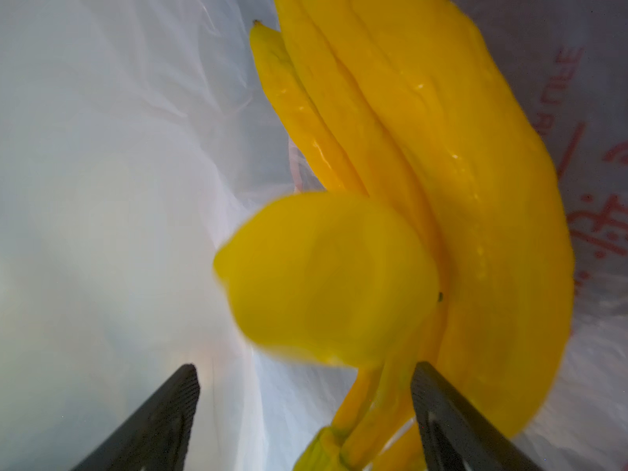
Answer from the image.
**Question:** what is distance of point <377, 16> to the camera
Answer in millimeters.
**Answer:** 82 mm.

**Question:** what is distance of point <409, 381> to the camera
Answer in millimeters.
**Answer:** 103 mm.

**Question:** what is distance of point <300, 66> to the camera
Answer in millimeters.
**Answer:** 102 mm.

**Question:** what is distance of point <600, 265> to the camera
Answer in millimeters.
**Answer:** 98 mm.

